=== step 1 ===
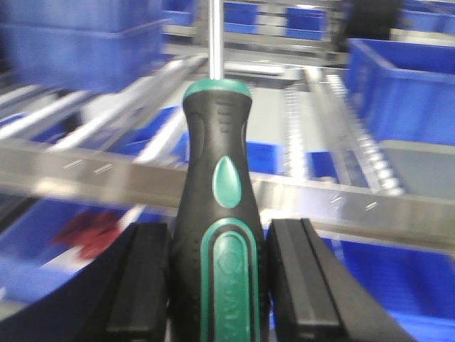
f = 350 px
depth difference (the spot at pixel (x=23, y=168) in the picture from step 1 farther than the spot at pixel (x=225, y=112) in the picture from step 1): 53 cm.
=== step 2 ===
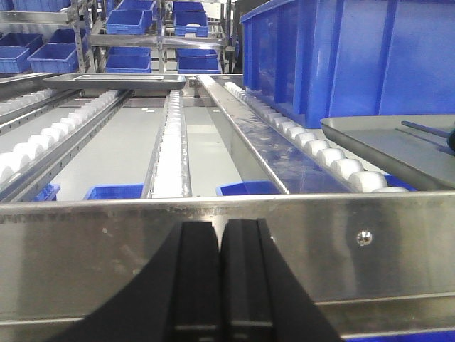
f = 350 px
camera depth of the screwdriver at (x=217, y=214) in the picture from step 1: 10 cm.
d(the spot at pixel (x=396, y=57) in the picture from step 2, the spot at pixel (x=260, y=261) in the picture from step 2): 42 cm.
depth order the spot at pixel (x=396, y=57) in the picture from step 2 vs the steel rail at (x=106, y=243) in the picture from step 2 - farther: The spot at pixel (x=396, y=57) in the picture from step 2.
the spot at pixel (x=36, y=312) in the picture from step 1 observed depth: 7 cm.
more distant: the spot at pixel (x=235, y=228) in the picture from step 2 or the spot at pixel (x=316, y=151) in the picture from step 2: The spot at pixel (x=316, y=151) in the picture from step 2.
